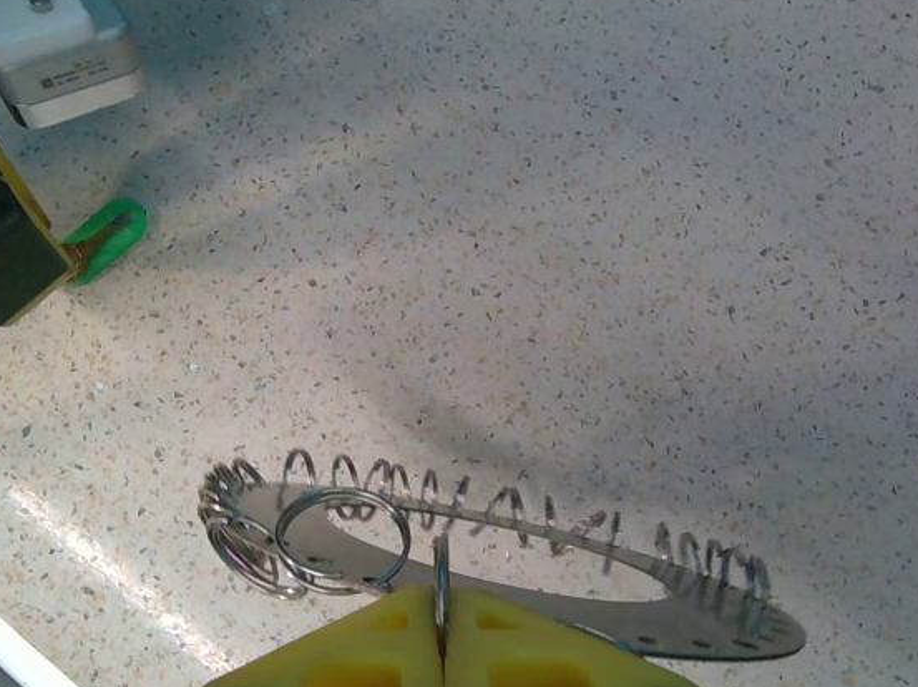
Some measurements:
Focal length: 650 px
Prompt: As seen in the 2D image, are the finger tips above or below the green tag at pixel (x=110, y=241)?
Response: below

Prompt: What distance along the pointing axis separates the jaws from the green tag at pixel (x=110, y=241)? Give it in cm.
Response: 21

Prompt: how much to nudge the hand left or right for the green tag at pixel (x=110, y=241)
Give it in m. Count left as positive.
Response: 0.14

